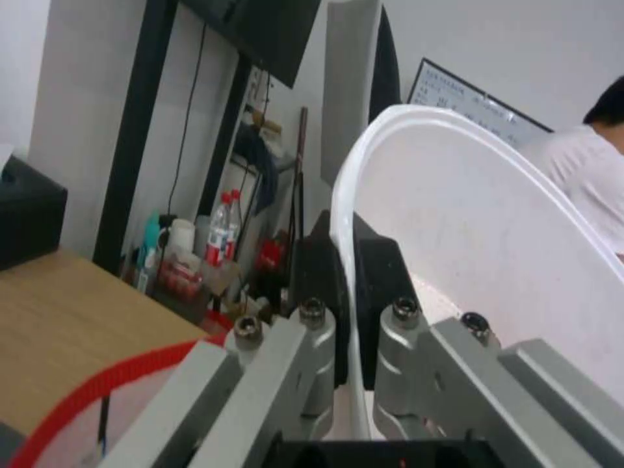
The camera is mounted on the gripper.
proximity winner the spot at column 429, row 26 vs the spot at column 388, row 268 ... The spot at column 388, row 268
est. distance the spot at column 468, row 197 to the spot at column 429, row 26 ... 2.27 m
depth of the spot at column 527, row 311 ... 0.22 m
farther of the spot at column 446, row 72 and the spot at column 468, row 197 ... The spot at column 446, row 72
